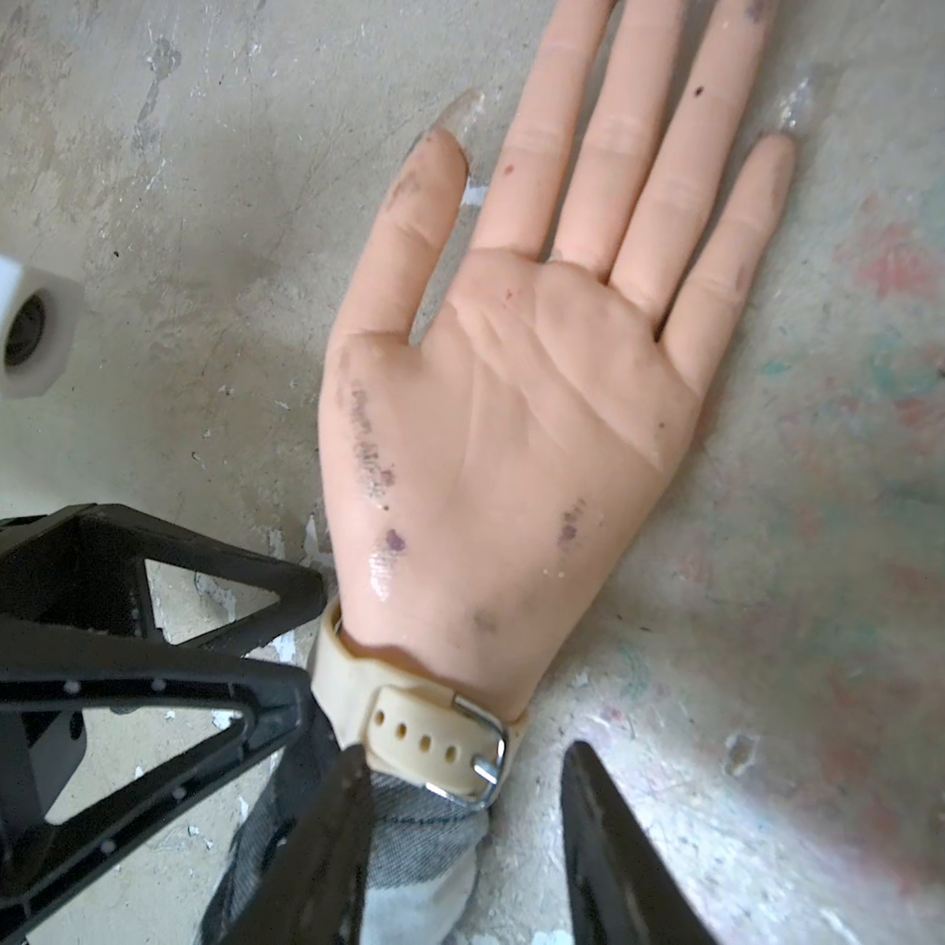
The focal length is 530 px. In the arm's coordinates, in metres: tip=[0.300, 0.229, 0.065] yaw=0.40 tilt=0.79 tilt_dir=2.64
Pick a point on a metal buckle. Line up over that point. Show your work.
Metal buckle: pixel (488, 765)
Spot straight below the gripper: (574, 699)
Gap right in the picture ≈ -0.006 m
Gap up in the picture ≈ -0.006 m
Picture right, in the arm's axes = (cos(yaw), sin(yaw)) = (cos(0.40), sin(0.40)) = (0.921, 0.389)
Picture up, in the arm's axes = (-sin(yaw), cos(yaw)) = (-0.389, 0.921)
Move = gap right × picture right + gap up × picture up = -0.006 × (0.921, 0.389) + (-0.006) × (-0.389, 0.921) = (-0.003, -0.008) m
New position = tip + move = (0.300, 0.229) + (-0.003, -0.008) = (0.297, 0.221) m
Length of the move = √((-0.003)² + (-0.008)²) = 0.009 m
Lined up before moving (within 0.02 m)? 0.009 < 0.02, so yes
